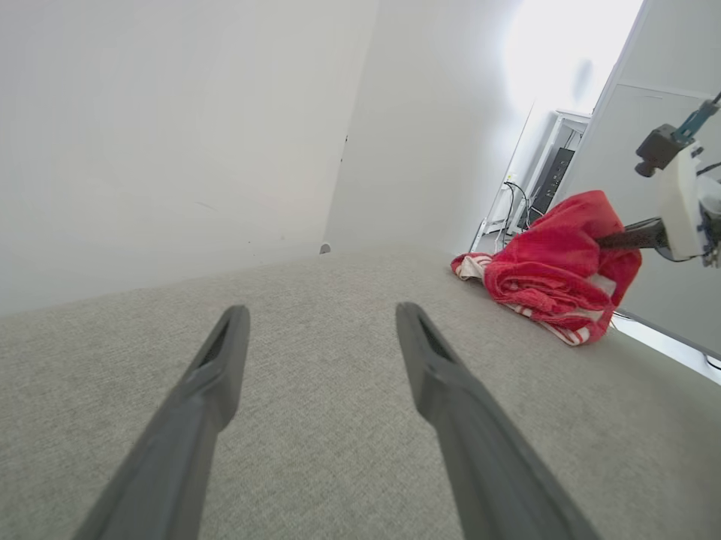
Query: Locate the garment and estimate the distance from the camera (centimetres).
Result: (x=551, y=274), 41.1 centimeters
